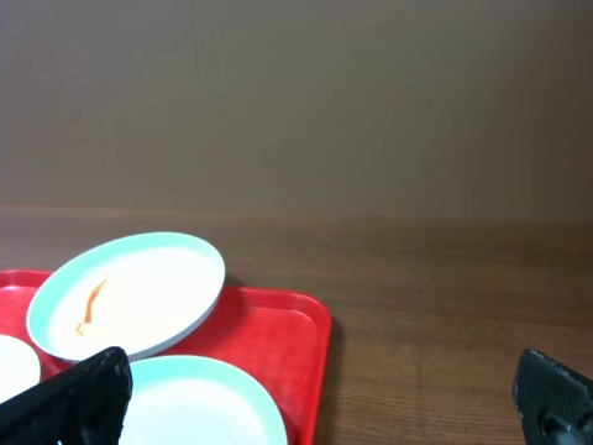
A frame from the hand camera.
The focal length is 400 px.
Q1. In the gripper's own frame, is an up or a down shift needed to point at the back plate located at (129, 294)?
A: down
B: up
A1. A

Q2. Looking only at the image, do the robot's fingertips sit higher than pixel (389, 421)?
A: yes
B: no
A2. A

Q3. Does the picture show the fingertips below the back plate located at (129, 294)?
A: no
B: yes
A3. B

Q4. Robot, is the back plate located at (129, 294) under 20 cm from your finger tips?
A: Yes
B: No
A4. B

